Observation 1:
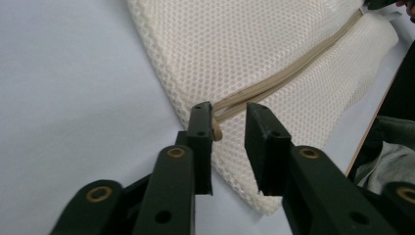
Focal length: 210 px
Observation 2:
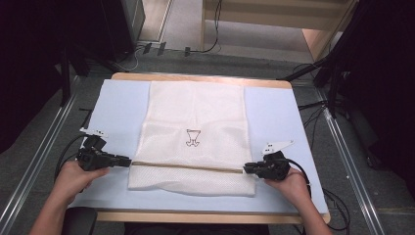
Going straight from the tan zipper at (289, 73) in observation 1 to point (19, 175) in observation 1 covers 20.7 centimeters.
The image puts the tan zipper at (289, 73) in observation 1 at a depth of 20.1 centimeters.
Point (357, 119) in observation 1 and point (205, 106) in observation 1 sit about 25.0 centimeters from each other.
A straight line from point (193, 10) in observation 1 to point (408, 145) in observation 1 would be 45.6 centimeters long.
